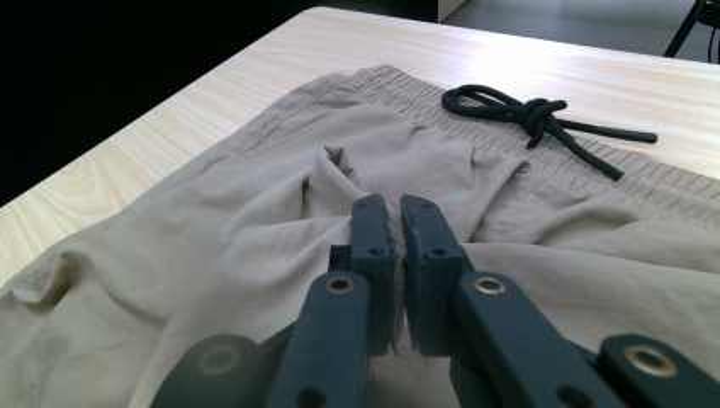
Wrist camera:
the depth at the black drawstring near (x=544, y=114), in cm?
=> 23.0 cm
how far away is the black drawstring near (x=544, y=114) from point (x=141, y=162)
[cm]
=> 33.4 cm
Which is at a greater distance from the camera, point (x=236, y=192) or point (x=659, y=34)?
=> point (x=659, y=34)
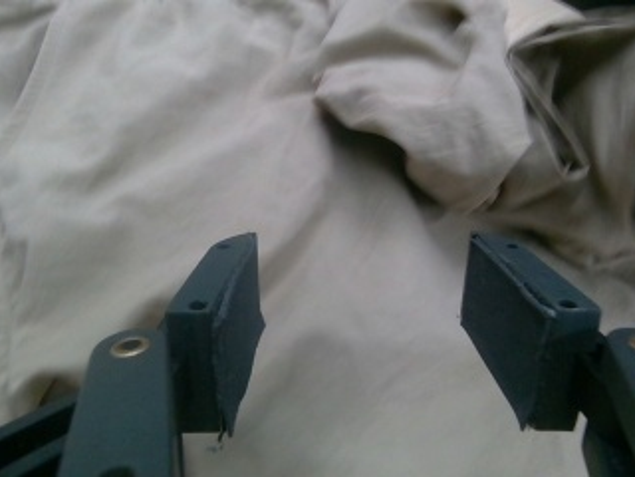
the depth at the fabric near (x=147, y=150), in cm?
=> 19.5 cm
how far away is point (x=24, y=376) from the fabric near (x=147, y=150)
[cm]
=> 10.9 cm
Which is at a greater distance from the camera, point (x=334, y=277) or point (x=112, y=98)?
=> point (x=112, y=98)
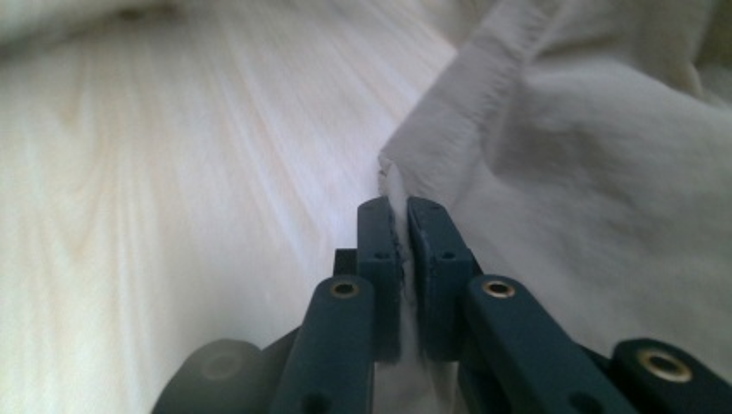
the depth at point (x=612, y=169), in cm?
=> 11.4 cm
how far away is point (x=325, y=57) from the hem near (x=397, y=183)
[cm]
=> 8.9 cm
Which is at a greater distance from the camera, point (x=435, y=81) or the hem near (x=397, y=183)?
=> point (x=435, y=81)
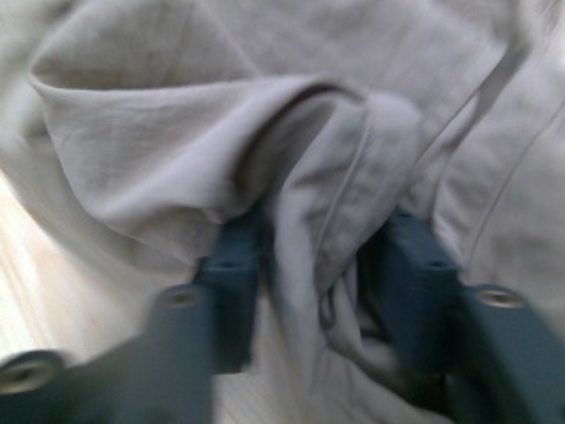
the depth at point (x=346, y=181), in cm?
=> 8.6 cm
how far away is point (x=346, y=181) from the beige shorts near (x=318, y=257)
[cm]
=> 1.8 cm
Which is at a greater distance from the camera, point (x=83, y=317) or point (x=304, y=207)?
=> point (x=83, y=317)
